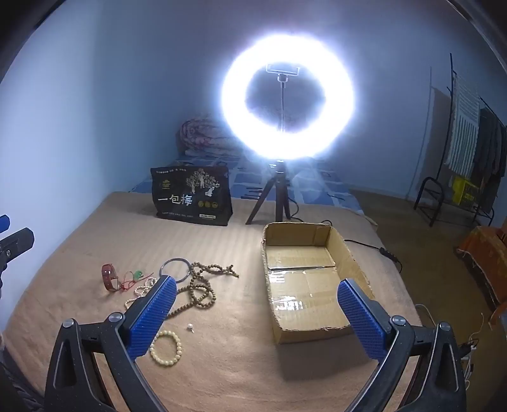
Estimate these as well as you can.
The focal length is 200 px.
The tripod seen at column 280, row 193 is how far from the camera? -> approximately 0.464 meters
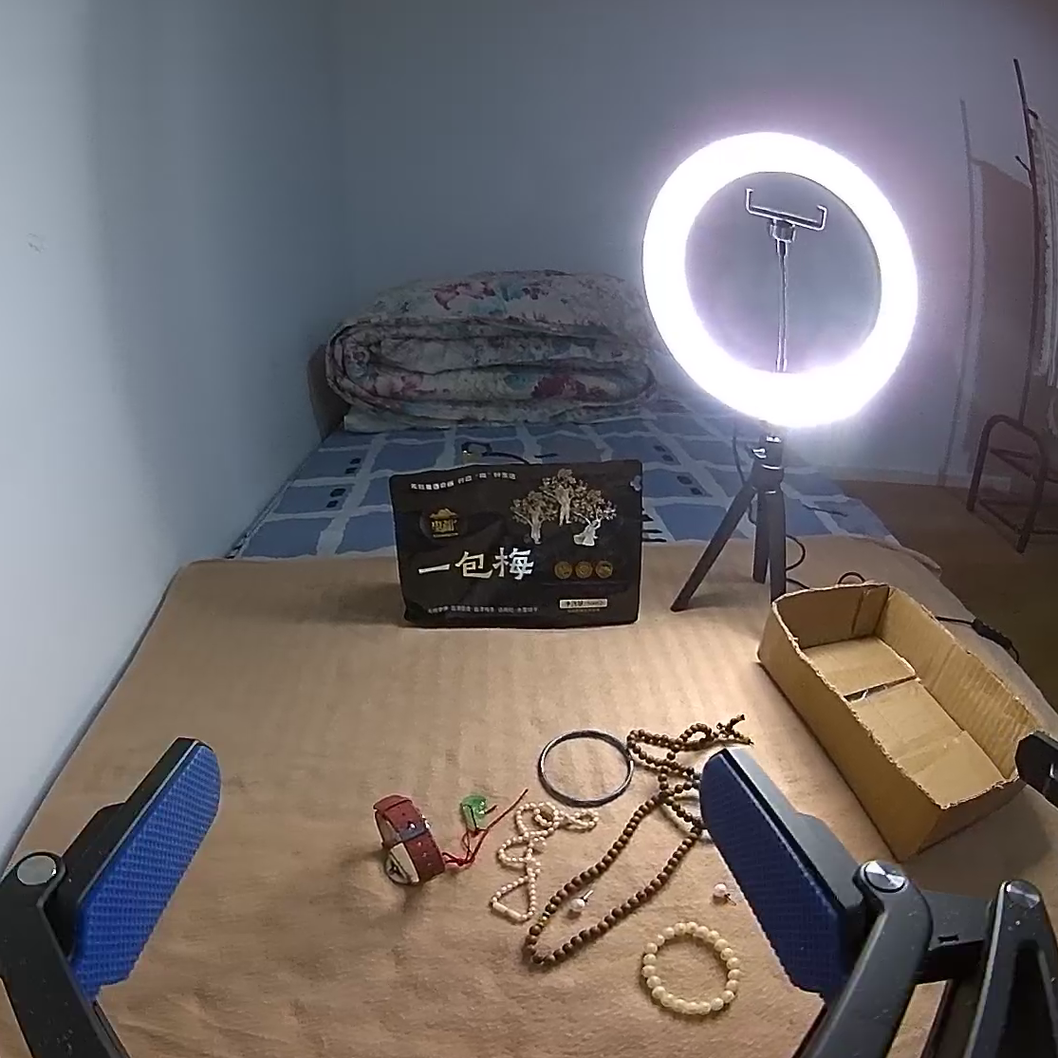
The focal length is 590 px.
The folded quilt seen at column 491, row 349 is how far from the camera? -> approximately 1.156 meters
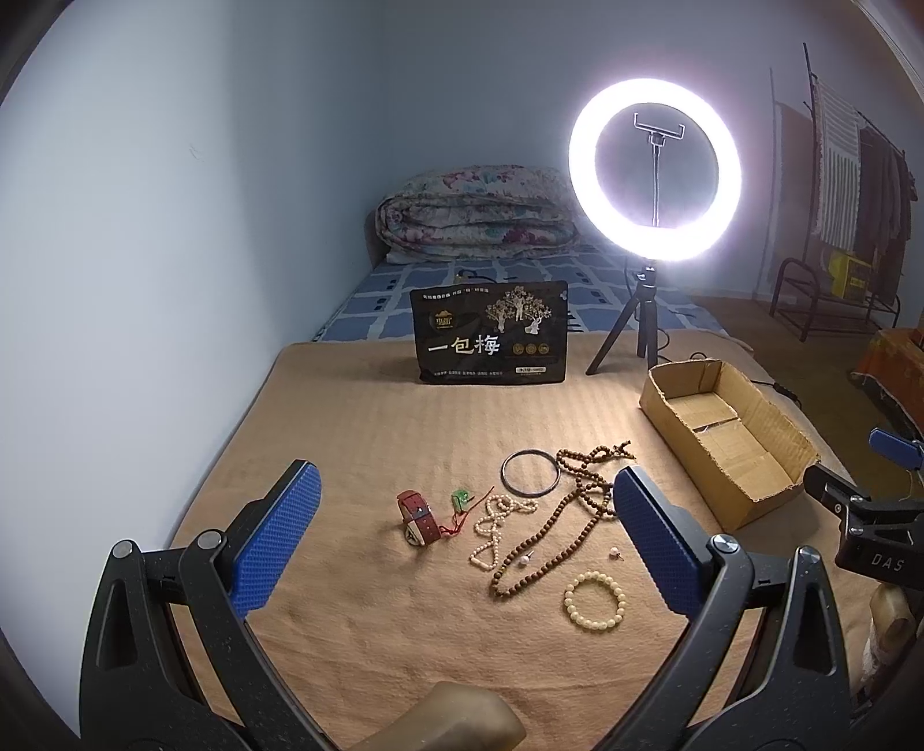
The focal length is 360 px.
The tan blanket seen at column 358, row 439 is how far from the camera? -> approximately 0.465 meters
